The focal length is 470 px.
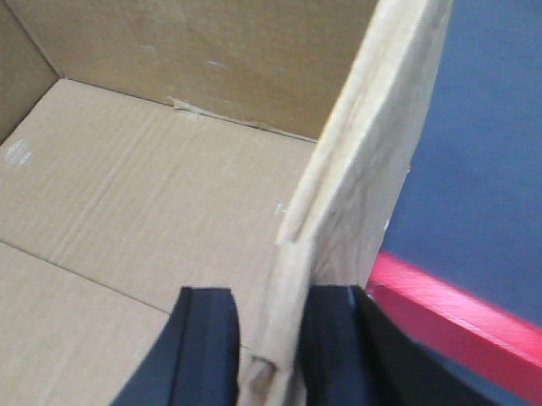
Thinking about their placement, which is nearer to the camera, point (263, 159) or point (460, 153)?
point (263, 159)

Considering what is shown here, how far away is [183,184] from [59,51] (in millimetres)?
157

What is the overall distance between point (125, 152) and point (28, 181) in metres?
0.073

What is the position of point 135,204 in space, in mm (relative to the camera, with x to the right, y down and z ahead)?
(-96, 1, 335)

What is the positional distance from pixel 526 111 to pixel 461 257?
220 millimetres

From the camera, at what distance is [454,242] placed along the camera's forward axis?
45.1cm

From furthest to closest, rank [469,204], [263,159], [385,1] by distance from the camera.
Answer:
[469,204]
[263,159]
[385,1]

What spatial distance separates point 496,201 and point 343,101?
43.5cm

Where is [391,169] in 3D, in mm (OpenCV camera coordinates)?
(47, -13, 185)

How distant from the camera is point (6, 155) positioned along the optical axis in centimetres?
36.6

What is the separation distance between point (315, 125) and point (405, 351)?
0.845 feet

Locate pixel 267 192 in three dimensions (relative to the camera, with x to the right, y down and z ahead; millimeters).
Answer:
(-2, -8, 323)

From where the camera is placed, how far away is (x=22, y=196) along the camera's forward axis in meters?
0.340

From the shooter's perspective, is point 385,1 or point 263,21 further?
point 263,21

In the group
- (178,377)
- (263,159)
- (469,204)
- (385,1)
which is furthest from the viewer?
(469,204)

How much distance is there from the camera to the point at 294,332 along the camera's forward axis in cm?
9.2

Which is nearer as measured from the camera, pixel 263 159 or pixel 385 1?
pixel 385 1

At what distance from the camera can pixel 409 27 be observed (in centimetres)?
10.7

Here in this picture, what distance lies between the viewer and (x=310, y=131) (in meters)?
0.337

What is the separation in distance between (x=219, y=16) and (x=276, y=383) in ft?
0.776

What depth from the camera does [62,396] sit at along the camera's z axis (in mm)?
269

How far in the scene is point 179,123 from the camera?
14.63 inches

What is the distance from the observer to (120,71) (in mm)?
369
